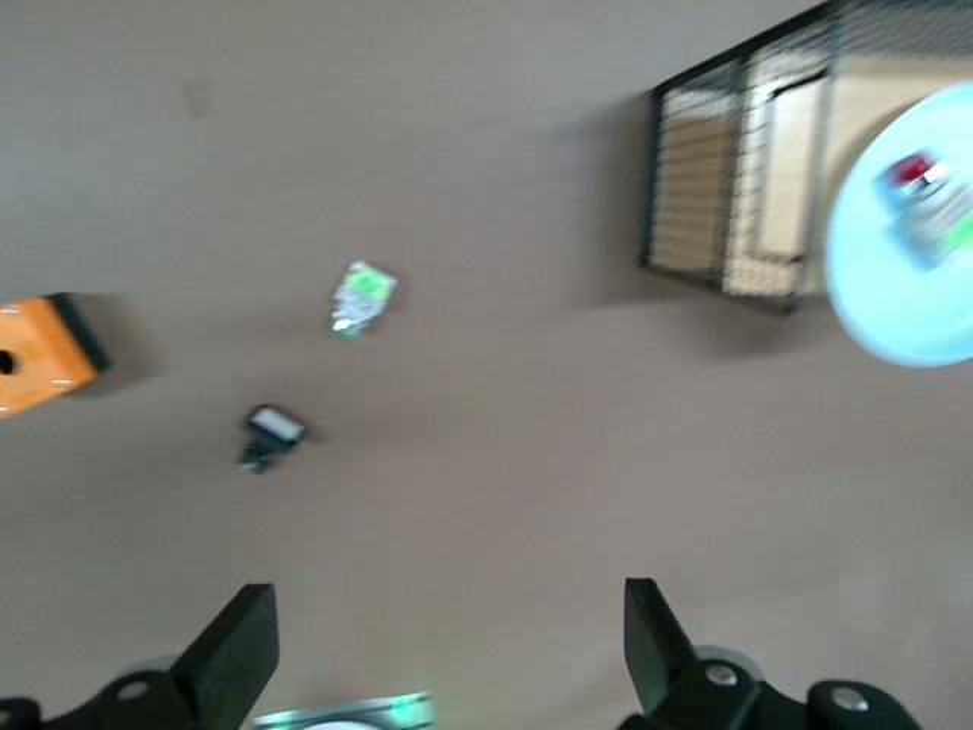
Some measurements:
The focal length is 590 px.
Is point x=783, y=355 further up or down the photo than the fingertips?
up

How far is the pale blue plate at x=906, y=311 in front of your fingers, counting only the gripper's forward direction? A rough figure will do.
around 26 cm

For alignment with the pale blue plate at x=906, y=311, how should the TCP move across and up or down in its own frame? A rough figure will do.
right by 31 cm, up by 8 cm

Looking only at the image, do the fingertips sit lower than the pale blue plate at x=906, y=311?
yes

